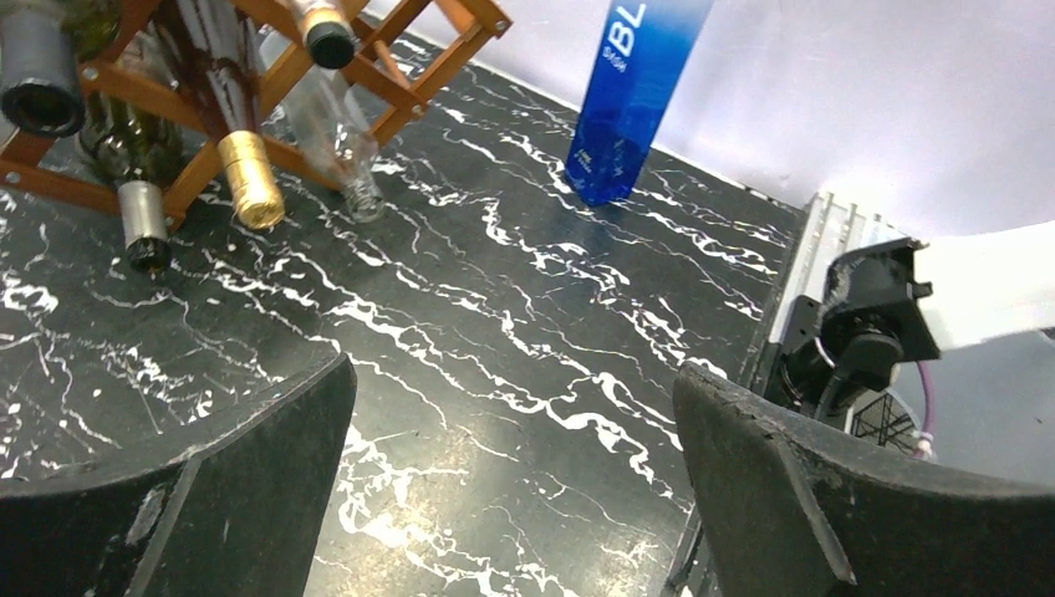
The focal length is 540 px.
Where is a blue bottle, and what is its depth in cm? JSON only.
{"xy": [653, 27], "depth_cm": 44.2}
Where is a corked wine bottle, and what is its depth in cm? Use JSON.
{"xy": [207, 31], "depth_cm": 39.0}
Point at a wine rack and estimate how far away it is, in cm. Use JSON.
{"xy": [141, 92], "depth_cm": 37.8}
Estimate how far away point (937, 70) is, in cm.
51.5
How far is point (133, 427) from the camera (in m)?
0.37
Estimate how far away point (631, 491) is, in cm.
40.3
